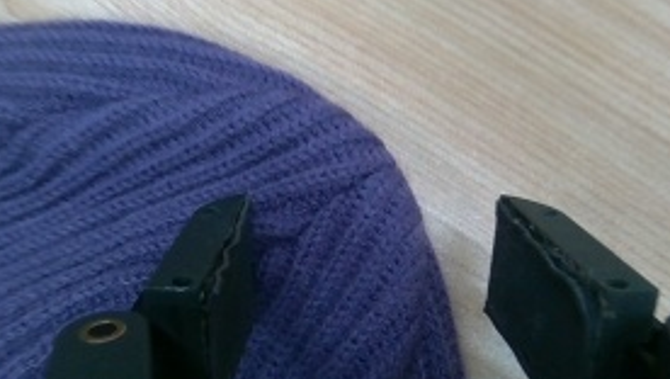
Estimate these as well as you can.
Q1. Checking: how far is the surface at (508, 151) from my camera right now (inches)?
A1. 5.1 in.

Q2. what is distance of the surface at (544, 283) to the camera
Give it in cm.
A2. 7.9 cm.

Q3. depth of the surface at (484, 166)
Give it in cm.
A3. 12.9 cm.

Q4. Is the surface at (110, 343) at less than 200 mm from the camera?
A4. Yes.

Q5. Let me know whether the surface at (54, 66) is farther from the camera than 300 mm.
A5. No.

